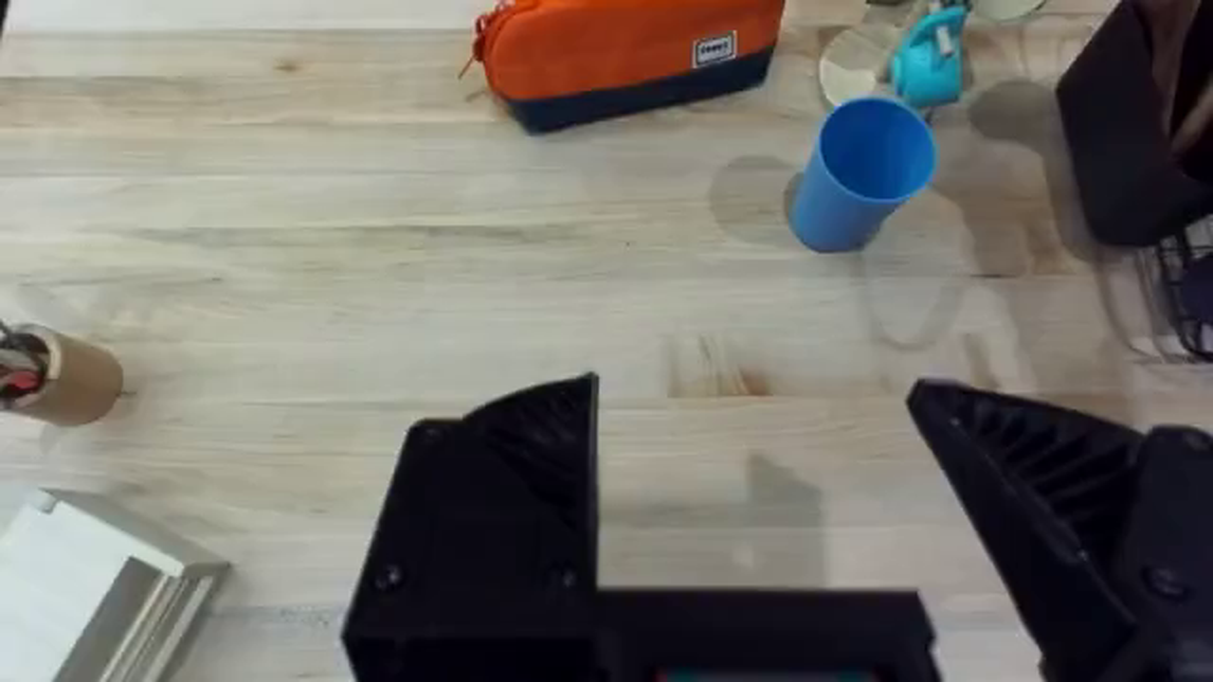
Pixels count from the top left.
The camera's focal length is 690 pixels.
The actual length of the blue cup is close to 0.115 m.
Measured from the camera, the tape roll is 0.457 m away.
The real-world distance between the blue cup @ x=863, y=175 and the tape roll @ x=55, y=376 is approximately 0.574 m.
